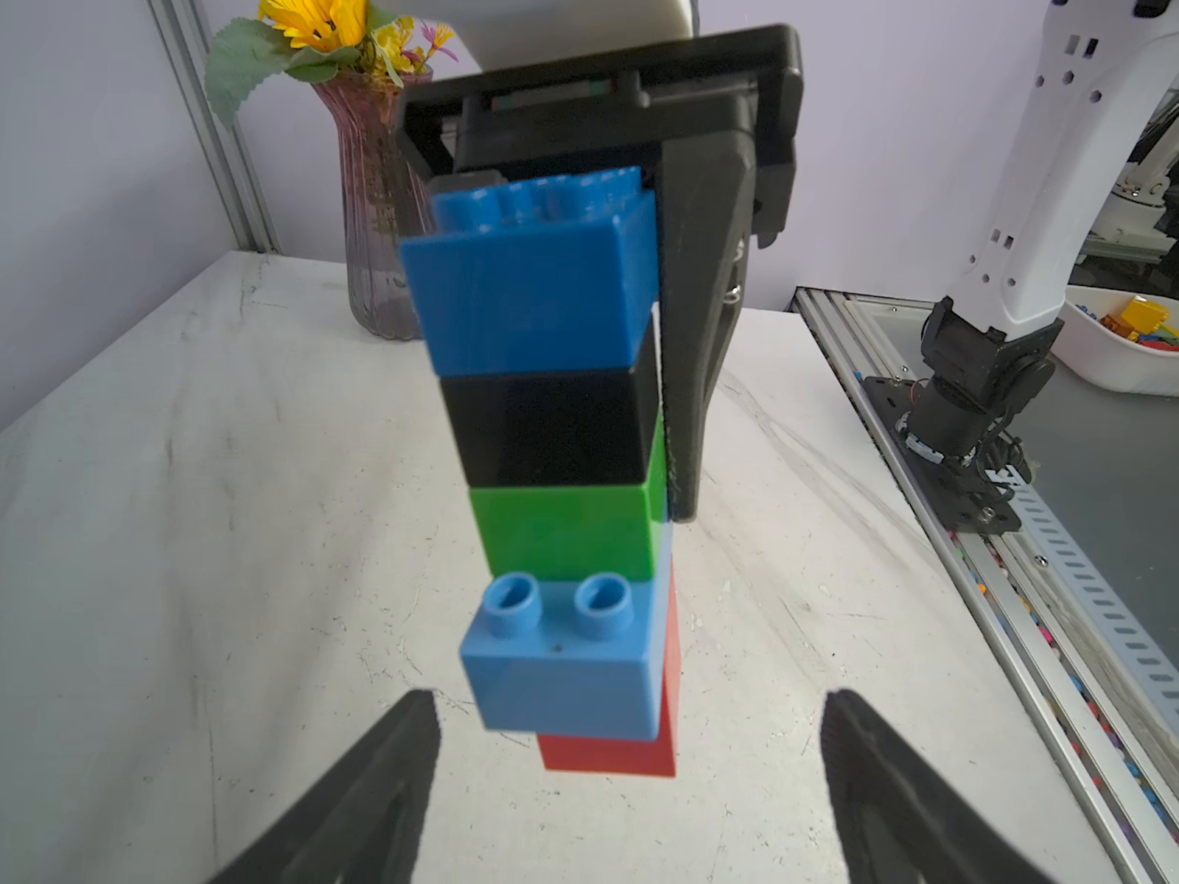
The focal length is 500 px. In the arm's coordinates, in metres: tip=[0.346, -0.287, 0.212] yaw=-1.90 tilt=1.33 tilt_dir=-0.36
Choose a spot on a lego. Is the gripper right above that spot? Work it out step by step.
Lego: pixel (534, 274)
Going straight down, the gripper lands at: (642, 715)
Offset right in the picture ≈ -0.023 m
Offset up in the picture ≈ 0.029 m
Picture right, in the arm's axes = (cos(yaw), sin(yaw)) = (cos(-1.90), sin(-1.90)) = (-0.323, -0.946)
Picture up, in the arm's axes = (-sin(yaw), cos(yaw)) = (0.946, -0.323)
Move = offset right × picture right + offset up × picture up = -0.023 × (-0.323, -0.946) + 0.029 × (0.946, -0.323) = (0.035, 0.012) m
New position = tip + move = (0.346, -0.287) + (0.035, 0.012) = (0.381, -0.275) m
Distance to move = √(0.035² + 0.012²) = 0.037 m
Lined up (within 0.02 m)? 0.037 ≥ 0.02, so no
